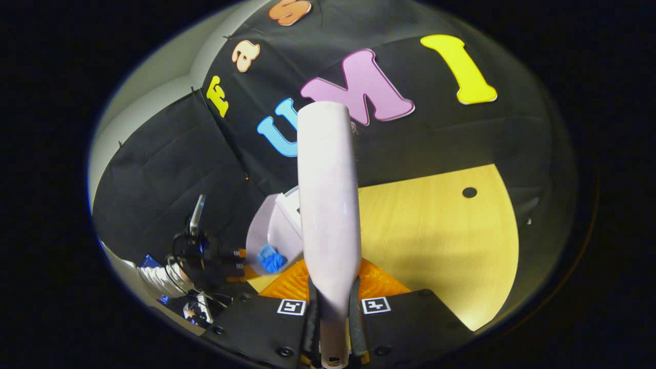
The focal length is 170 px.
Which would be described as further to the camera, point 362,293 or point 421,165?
point 421,165

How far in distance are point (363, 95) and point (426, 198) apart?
41.8cm

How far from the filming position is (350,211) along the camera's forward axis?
9.4cm

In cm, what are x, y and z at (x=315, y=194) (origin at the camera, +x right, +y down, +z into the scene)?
(-0.7, 0.4, 9.4)

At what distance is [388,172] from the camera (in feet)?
1.959

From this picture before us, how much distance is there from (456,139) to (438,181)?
0.584 ft

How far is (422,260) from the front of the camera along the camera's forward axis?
316mm

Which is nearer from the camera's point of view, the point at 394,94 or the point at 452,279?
the point at 452,279

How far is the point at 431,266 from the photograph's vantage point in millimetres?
284

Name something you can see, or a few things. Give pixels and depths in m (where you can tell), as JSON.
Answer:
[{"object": "blue wad", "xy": [270, 259]}, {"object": "dustpan", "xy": [271, 230]}, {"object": "broom", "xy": [328, 205], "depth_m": 0.093}, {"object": "yellow round table", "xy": [435, 236], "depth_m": 0.343}]

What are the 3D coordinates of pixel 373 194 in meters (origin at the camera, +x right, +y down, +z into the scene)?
(0.175, 0.027, 0.633)

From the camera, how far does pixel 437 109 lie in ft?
1.145

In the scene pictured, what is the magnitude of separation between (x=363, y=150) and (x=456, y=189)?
0.361m

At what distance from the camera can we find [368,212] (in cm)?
56.1

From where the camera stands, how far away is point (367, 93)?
16.20 inches

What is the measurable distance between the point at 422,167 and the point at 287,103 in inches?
22.63

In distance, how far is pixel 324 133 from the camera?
9.8 centimetres

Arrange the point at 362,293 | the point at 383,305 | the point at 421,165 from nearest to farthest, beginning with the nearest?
the point at 383,305
the point at 362,293
the point at 421,165
